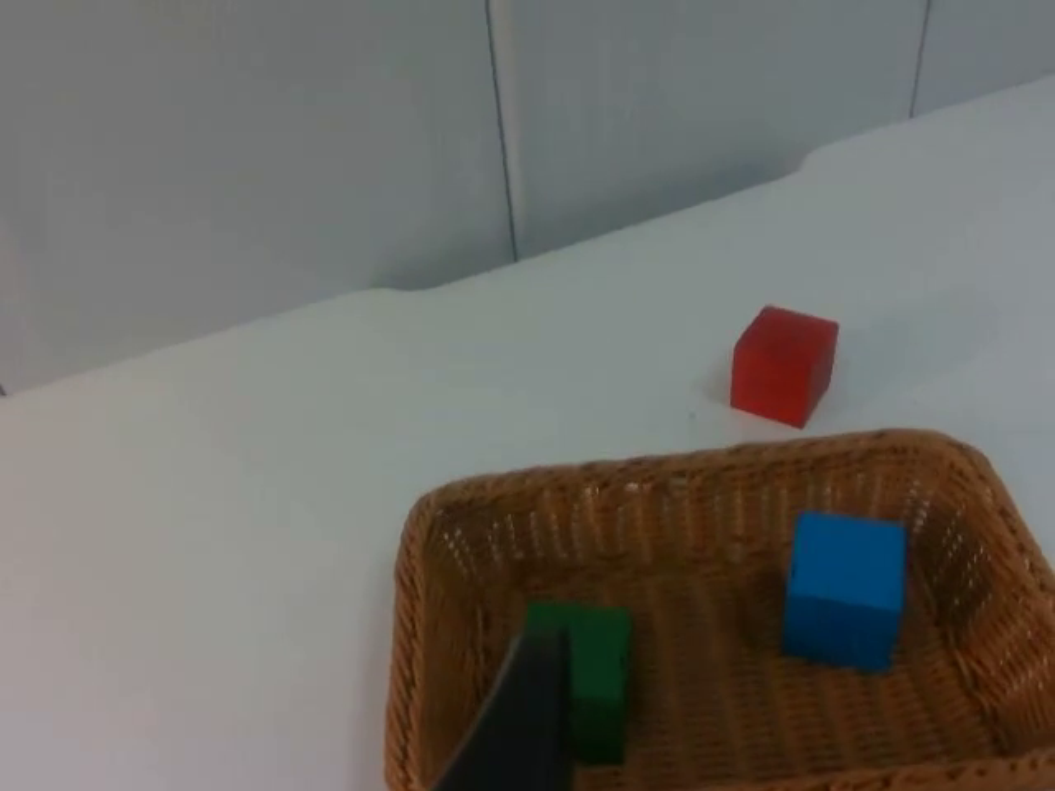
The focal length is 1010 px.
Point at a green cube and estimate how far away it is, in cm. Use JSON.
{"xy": [599, 630], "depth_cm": 44.9}
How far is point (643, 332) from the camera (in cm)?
72.1
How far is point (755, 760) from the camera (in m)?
0.45
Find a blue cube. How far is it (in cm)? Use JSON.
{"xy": [844, 605], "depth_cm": 45.3}
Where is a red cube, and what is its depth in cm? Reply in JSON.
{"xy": [785, 353], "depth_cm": 60.7}
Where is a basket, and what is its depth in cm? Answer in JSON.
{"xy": [679, 539], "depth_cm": 53.2}
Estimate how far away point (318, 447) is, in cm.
65.2
